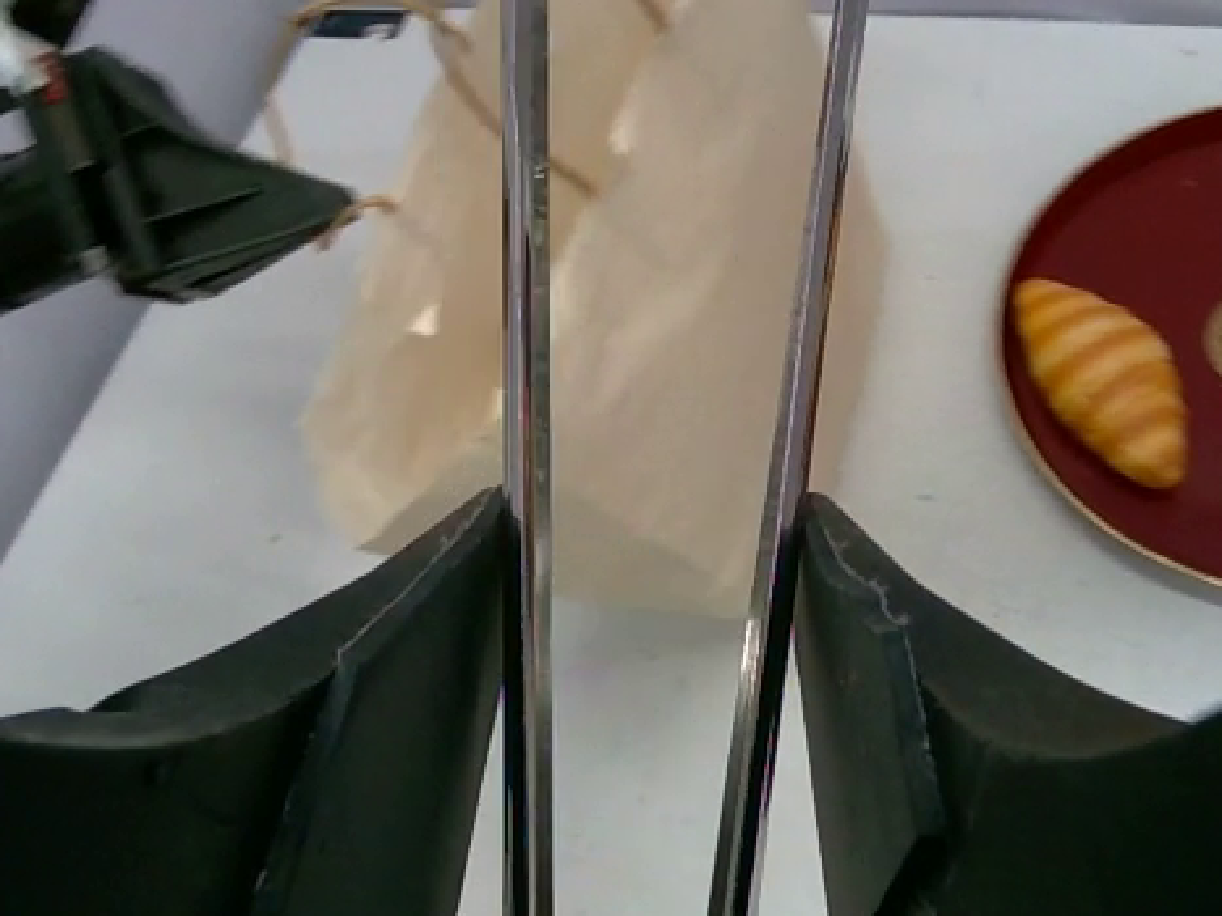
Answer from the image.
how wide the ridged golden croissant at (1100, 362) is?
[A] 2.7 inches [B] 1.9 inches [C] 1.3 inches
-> [A] 2.7 inches
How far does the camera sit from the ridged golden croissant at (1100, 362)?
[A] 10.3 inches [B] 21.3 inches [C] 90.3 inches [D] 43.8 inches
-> [B] 21.3 inches
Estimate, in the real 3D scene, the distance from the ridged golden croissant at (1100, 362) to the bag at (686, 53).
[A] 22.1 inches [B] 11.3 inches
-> [B] 11.3 inches
